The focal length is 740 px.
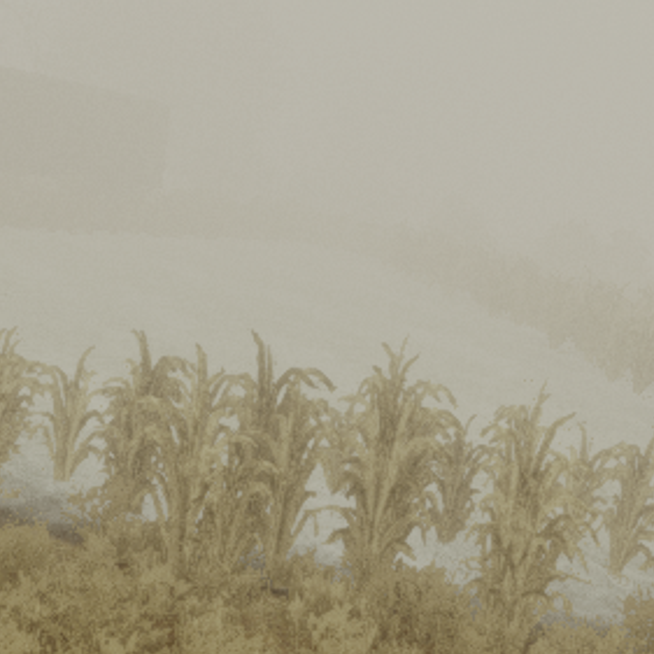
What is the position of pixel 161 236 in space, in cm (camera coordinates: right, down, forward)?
(-721, -382, 3254)

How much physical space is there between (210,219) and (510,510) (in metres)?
29.9

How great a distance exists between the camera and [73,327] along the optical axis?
16018 mm

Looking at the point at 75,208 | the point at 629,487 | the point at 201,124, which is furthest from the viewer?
the point at 201,124

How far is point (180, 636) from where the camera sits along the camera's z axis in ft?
15.4

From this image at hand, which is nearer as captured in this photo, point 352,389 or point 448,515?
point 448,515

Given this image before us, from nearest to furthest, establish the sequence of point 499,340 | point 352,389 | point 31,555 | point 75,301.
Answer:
1. point 31,555
2. point 352,389
3. point 75,301
4. point 499,340

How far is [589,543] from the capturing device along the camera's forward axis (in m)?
8.23

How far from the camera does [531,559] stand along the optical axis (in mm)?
5515

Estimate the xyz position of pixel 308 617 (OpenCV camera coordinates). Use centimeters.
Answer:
(-14, 217, 536)

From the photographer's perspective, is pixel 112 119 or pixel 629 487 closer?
pixel 629 487

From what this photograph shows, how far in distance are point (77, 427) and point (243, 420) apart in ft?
6.86

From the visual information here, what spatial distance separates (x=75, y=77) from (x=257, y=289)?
98.3 ft

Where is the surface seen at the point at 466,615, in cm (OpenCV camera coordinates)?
(103, 215, 539)

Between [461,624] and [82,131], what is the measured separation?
30796mm

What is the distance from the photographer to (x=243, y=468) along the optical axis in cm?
564

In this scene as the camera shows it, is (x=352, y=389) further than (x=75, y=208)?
No

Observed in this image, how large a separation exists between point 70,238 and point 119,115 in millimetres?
7394

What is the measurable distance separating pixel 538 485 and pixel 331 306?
17153 millimetres
